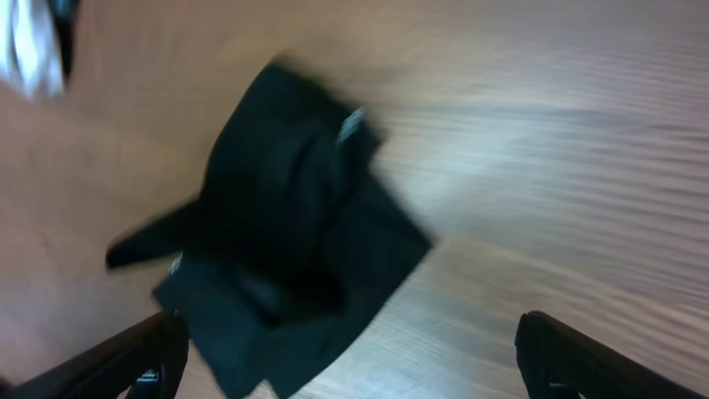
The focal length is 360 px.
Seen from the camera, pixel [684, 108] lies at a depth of 24.1 cm.
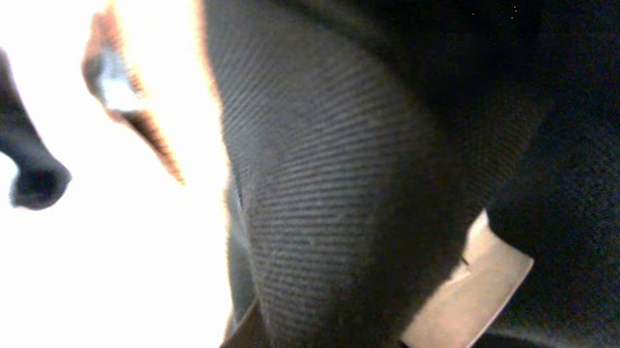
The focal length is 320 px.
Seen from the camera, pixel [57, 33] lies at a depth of 22.5 cm.
